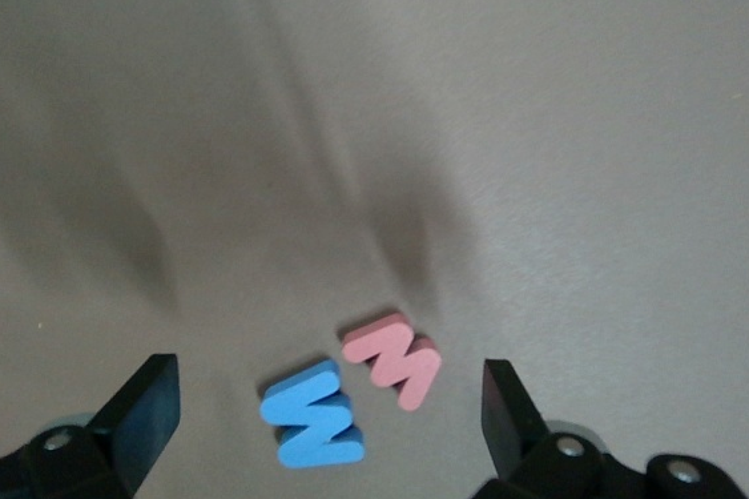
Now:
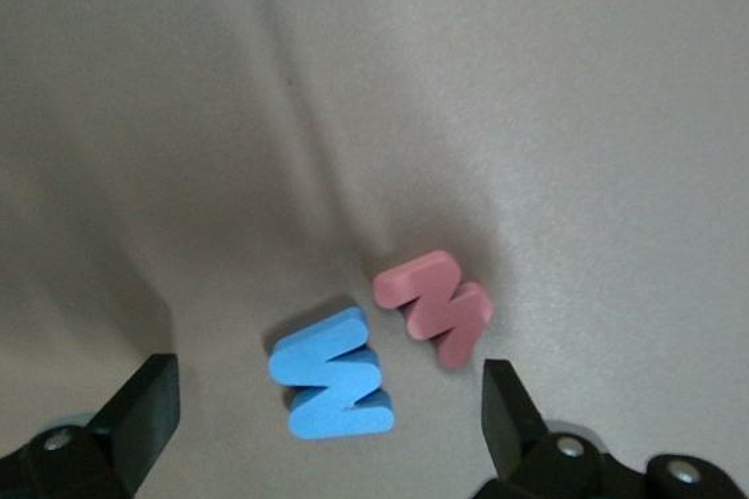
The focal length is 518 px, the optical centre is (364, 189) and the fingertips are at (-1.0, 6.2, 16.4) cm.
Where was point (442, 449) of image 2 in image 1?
[406, 473]
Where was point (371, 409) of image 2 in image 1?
[345, 443]
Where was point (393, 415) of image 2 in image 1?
[364, 448]
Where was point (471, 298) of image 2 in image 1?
[423, 352]
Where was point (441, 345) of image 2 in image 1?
[399, 391]
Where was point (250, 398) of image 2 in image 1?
[247, 434]
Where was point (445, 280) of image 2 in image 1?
[400, 338]
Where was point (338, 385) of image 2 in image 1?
[317, 424]
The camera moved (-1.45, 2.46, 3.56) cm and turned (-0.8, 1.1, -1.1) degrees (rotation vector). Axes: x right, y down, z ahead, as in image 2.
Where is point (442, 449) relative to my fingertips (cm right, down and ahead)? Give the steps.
Same point in image 1: (406, 473)
Lens distortion: small
Corrected for the turn = (406, 473) rotated by (0.8, -1.1, 1.1) degrees = (390, 464)
Shift in x = 390 - 442 = -52 px
Pixels from centre = 390 - 364 = 26 px
Depth = (focal length * move right - pixels from centre * move ahead) / shift = (518 * (-1.45) - 26 * 3.56) / (-52) = (-751.1 - 92.56) / (-52) = -843.66 / (-52) = 16.2 cm
Right of the camera = (x - centre x) * depth / focal length = (442 - 364) * 16.2 / 518 = 2.4 cm
Down from the camera = (y - centre y) * depth / focal length = (449 - 189) * 16.2 / 518 = 8.1 cm
Offset = (right, down, depth) - fingertips = (2.4, 8.1, 16.2) - (-1.0, 6.2, 16.4) = (3.4, 1.9, -0.2) cm
Is that point where the fingertips would close? no
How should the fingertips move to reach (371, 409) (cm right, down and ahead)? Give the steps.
Same point in image 1: (345, 443)
Lens distortion: small
Corrected for the turn = (345, 443) rotated by (0.8, -1.1, 1.1) degrees = (330, 434)
Shift in x = 330 - 371 = -41 px
Pixels from centre = 330 - 364 = -34 px
Depth = (focal length * move right - pixels from centre * move ahead) / shift = (518 * (-1.45) - (-34) * 3.56) / (-41) = (-751.1 - (-121.04)) / (-41) = -630.06 / (-41) = 15.4 cm
Right of the camera = (x - centre x) * depth / focal length = (371 - 364) * 15.4 / 518 = 0.2 cm
Down from the camera = (y - centre y) * depth / focal length = (409 - 189) * 15.4 / 518 = 6.5 cm
Offset = (right, down, depth) - fingertips = (0.2, 6.5, 15.4) - (-1.0, 6.2, 16.4) = (1.2, 0.3, -1.0) cm
Is that point where the fingertips would close? yes
